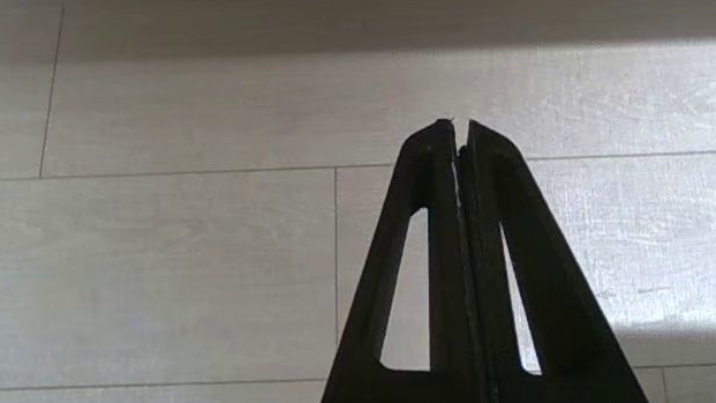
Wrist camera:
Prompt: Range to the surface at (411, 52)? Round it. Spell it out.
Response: seventy-five centimetres

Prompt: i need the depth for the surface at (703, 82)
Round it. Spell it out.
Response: seventy-two centimetres

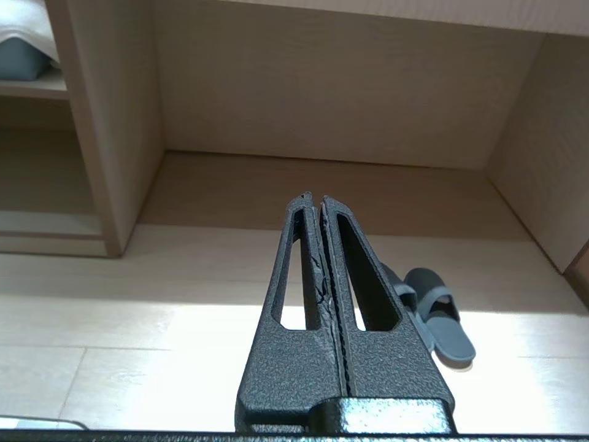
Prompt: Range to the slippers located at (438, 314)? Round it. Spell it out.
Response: ninety-three centimetres

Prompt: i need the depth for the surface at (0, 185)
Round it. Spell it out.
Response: one hundred three centimetres

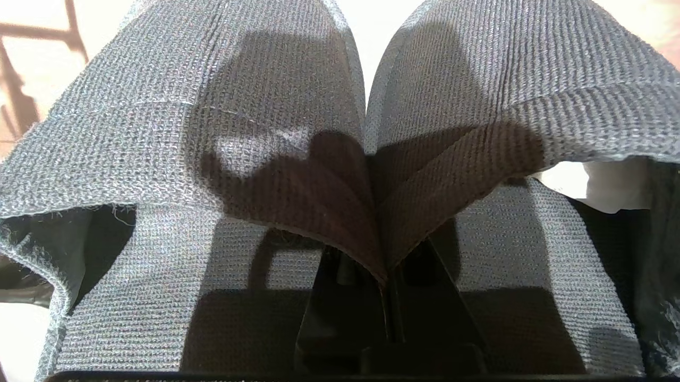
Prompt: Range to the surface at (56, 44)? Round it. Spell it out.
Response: forty-two centimetres

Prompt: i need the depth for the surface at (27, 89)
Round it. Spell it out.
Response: forty-three centimetres

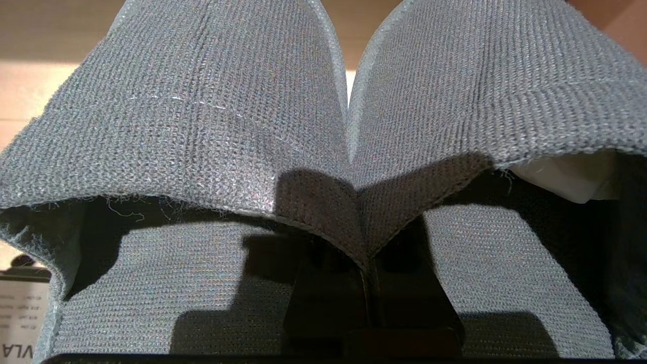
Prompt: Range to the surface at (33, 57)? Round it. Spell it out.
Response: sixty-four centimetres

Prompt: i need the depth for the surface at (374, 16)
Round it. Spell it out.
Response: sixty-five centimetres

